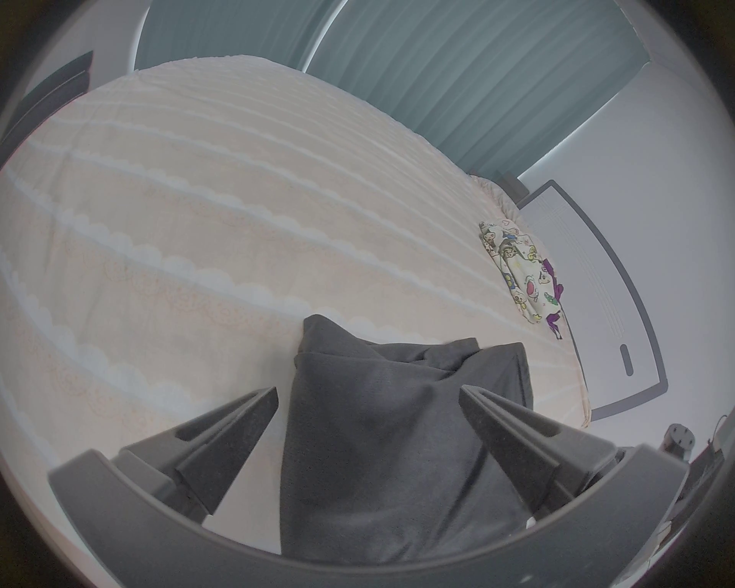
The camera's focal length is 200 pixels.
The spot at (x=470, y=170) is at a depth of 1.38 m.
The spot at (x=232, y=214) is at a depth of 0.14 m.
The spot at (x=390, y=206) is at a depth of 0.28 m.
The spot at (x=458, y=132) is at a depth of 1.10 m.
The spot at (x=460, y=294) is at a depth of 0.27 m.
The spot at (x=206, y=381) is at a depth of 0.09 m.
